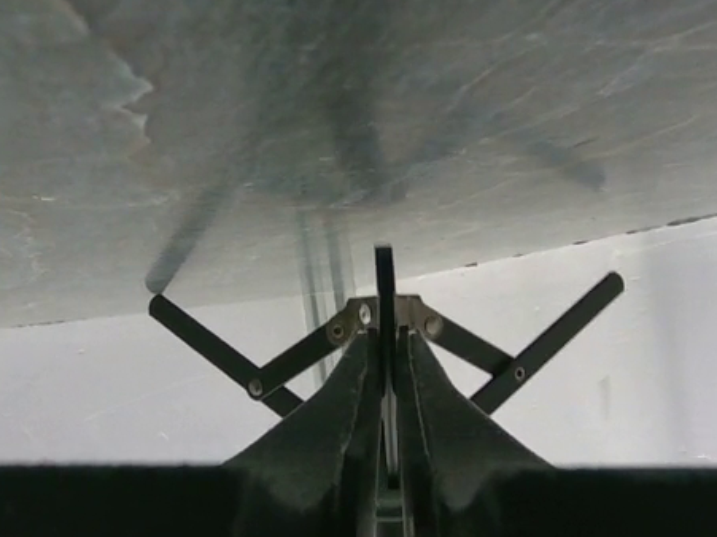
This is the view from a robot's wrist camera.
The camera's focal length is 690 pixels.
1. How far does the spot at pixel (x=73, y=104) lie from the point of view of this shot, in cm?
~6.2 cm.
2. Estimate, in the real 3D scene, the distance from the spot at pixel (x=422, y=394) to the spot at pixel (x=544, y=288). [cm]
~27.6 cm.
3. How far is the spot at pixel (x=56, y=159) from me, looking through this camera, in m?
~0.078 m.
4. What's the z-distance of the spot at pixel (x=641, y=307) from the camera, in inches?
~12.6 in.
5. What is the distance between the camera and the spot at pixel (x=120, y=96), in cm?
~6.2 cm.
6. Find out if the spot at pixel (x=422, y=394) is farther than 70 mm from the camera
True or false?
True.
